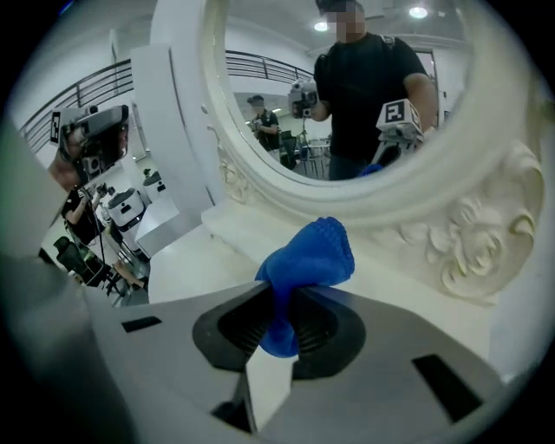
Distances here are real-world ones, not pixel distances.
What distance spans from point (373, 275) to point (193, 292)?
0.41 metres

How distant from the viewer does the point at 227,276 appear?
32.2cm

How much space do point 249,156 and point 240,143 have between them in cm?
4.1

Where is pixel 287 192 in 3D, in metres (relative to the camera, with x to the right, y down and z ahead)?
(0.014, -0.047, 0.226)

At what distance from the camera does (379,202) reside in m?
0.12

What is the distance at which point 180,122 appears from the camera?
578mm

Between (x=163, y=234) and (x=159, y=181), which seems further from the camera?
(x=159, y=181)

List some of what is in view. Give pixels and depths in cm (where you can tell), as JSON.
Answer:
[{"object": "white-framed mirror", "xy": [391, 222]}, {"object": "bunched blue cloth", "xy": [311, 257], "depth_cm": 9.8}]

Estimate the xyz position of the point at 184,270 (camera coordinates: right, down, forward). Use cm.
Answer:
(-30.6, 16.6, 35.1)

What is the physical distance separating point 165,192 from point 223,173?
1967 mm

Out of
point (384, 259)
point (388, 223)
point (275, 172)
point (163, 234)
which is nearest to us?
point (388, 223)

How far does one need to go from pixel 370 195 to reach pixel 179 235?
1.06 m

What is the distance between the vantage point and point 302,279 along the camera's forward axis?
0.310 feet

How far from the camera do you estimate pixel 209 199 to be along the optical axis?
2.909ft

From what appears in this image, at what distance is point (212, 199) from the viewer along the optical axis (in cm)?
90.3

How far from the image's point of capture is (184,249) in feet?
1.44

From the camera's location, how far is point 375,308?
0.182ft

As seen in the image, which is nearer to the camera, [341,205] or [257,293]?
[257,293]
